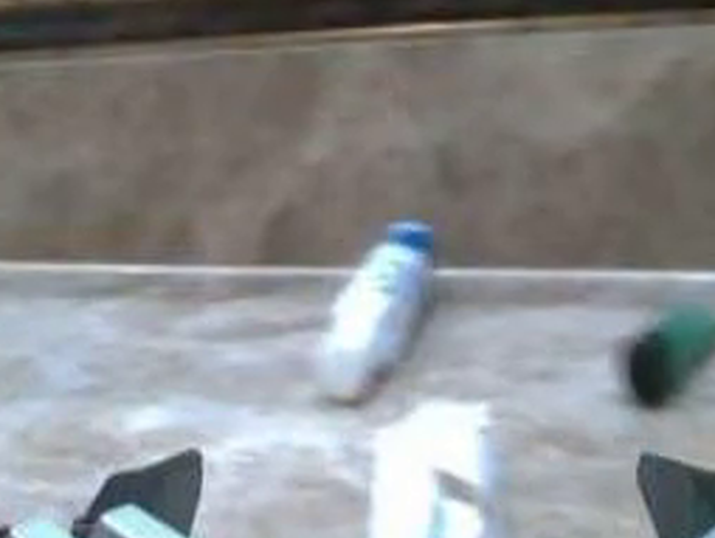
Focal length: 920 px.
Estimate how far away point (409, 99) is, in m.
0.633
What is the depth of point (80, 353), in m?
0.590
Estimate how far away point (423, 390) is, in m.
0.509
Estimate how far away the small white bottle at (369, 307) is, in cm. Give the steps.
Physical span ≈ 5.0 cm
Opposite edges: (342, 294), (415, 331)
Span in the image = √((415 - 342)² + (331 - 294)²) = 82 px
Depth = focal length × physical span / span in the image = 920 × 5.0 / 82 = 56.1 cm
